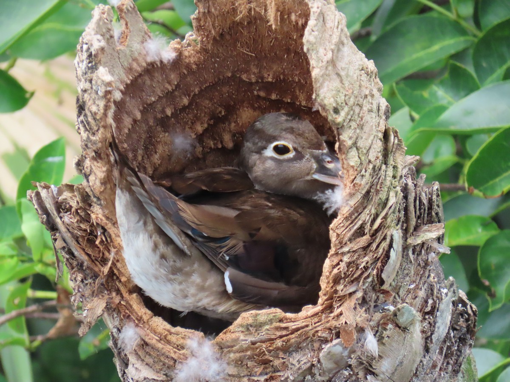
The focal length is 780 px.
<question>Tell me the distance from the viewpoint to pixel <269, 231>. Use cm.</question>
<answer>61 cm</answer>
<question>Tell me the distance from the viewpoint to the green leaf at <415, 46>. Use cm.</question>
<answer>71 cm</answer>
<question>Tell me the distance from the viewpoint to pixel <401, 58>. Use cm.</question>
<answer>71 cm</answer>
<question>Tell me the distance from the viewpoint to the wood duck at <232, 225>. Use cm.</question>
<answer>60 cm</answer>
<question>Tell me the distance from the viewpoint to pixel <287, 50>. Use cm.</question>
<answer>64 cm</answer>
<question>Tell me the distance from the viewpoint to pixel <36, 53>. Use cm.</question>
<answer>73 cm</answer>
